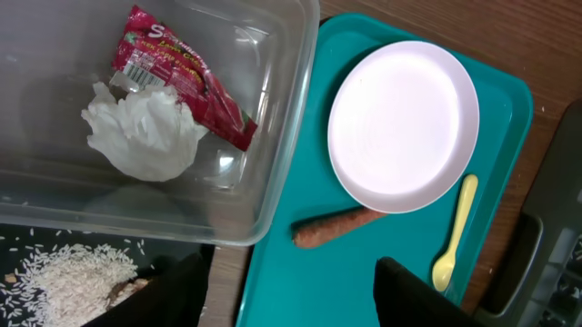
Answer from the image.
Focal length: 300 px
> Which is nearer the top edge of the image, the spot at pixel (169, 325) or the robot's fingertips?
The robot's fingertips are closer to the top edge than the spot at pixel (169, 325).
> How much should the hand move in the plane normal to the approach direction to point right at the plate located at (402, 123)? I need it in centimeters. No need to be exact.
To center the plate located at (402, 123) on the tool axis, the gripper moves 13 cm right and 3 cm down.
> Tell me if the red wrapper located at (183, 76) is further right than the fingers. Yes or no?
no
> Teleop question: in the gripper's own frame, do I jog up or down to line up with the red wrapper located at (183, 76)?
In the gripper's own frame, the vertical direction toward the red wrapper located at (183, 76) is up.
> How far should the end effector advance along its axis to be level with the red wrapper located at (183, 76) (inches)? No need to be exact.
8 in in the pointing direction.
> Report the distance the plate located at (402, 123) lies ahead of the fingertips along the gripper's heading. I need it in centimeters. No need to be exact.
Around 25 cm to go.
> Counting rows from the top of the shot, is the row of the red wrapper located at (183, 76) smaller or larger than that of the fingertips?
The row number is smaller for the red wrapper located at (183, 76).
